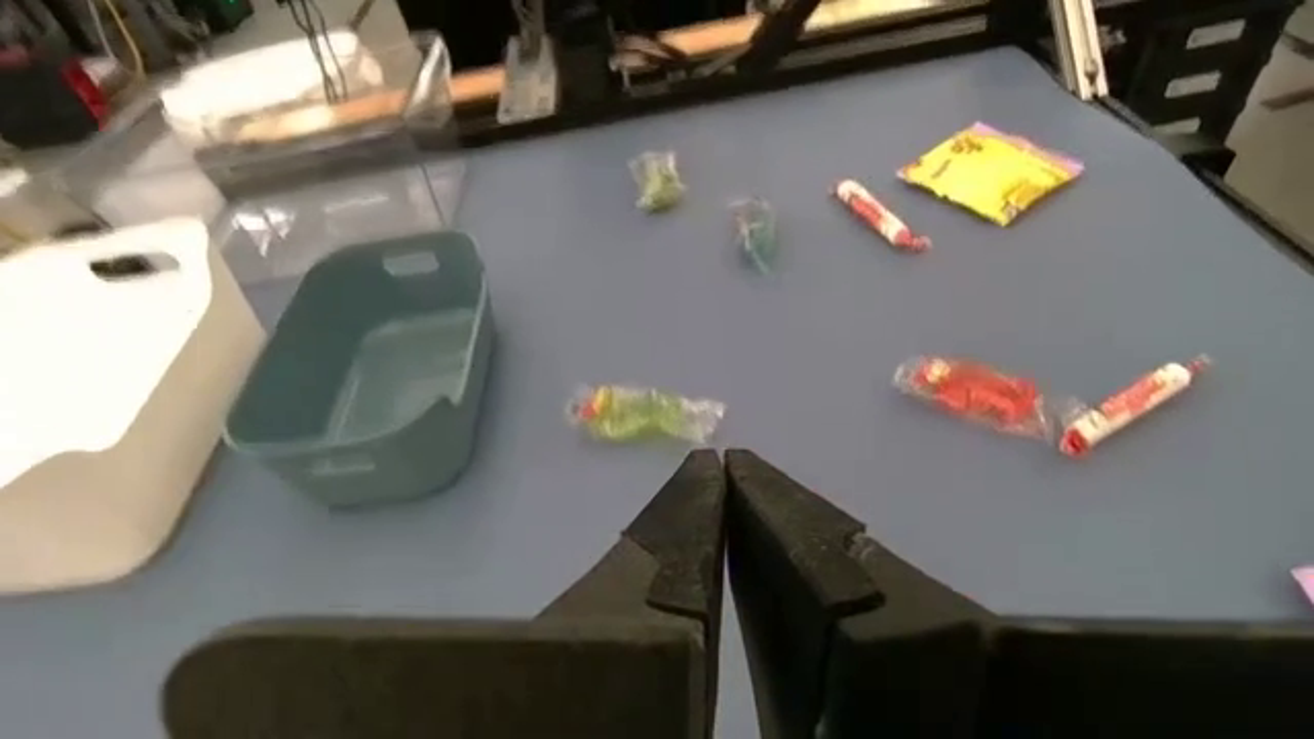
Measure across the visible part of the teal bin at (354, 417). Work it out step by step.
Actual span ≈ 16.4 cm
Opposite edges: (316, 498), (456, 233)
Apparent span = √((456 - 316)² + (498 - 233)²) = 300 px
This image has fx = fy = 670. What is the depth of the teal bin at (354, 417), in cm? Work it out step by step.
Distance from the camera = focal length × actual span / apparent span = 670 × 16.4 / 300 = 36.6 cm
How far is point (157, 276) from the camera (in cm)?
40.9
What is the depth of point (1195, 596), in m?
0.24
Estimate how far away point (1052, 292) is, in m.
0.35
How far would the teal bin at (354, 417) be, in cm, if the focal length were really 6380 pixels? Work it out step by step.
Distance from the camera = focal length × actual span / apparent span = 6380 × 16.4 / 300 = 348.8 cm
